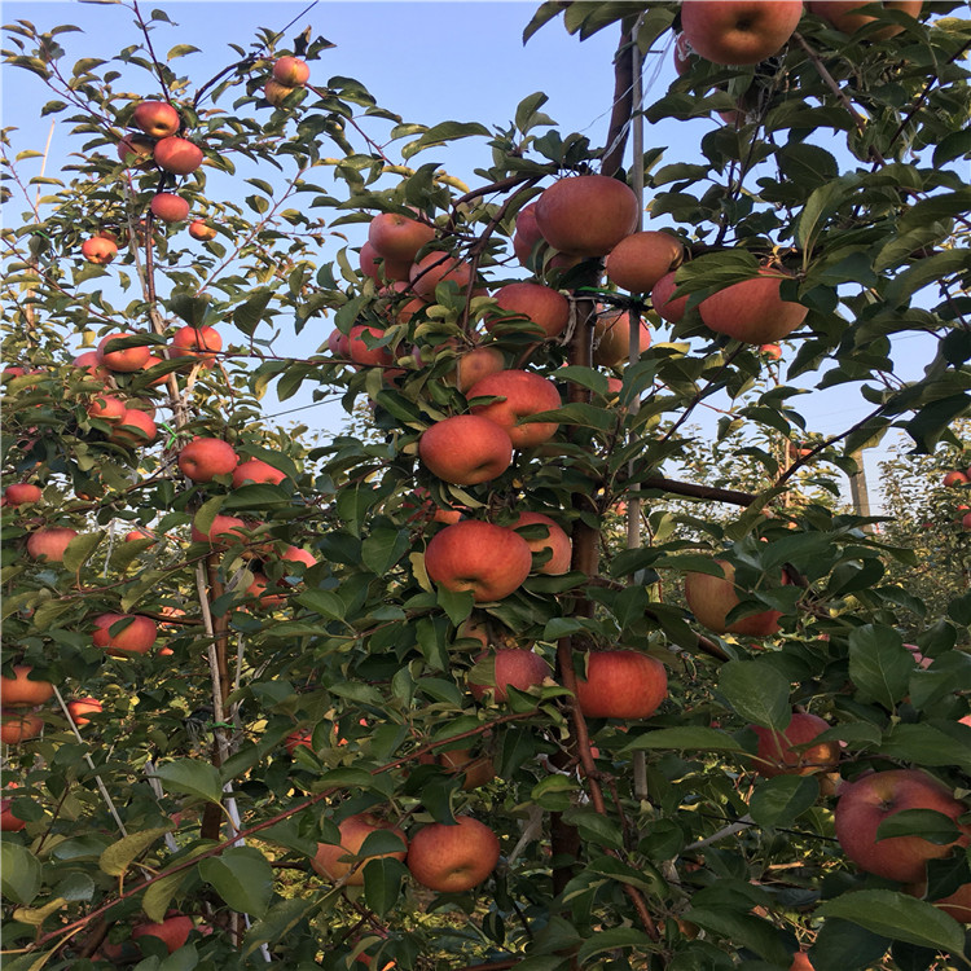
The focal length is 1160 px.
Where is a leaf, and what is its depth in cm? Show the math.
Location: (241, 879)
Opposite edges: (211, 857), (268, 901)
Apparent span = √((268 − 211)² + (901 − 857)²) = 72 px
Physical span ≈ 5.8 cm
Distance from the camera = focal length × physical span ÷ apparent span = 1160 × 5.8 ÷ 72 = 93.4 cm
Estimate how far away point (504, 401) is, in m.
1.147
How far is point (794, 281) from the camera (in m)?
0.988
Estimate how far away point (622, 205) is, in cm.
122.8
